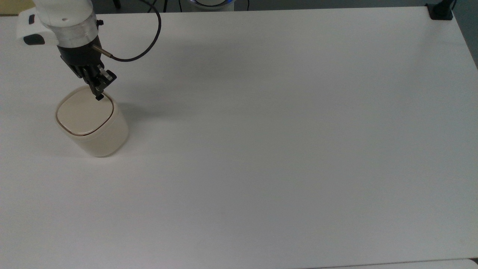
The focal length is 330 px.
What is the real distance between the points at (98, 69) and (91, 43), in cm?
5.6
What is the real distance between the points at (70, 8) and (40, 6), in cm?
4.1
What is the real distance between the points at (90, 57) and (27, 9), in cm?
12.1
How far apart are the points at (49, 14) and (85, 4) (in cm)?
5.5
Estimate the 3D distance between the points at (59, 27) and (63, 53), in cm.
7.8
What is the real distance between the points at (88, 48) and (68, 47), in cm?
3.3
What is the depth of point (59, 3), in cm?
49.6
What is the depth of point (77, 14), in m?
0.530
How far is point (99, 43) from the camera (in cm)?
62.1
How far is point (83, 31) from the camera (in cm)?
55.6
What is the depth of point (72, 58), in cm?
60.3
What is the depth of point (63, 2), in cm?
49.7
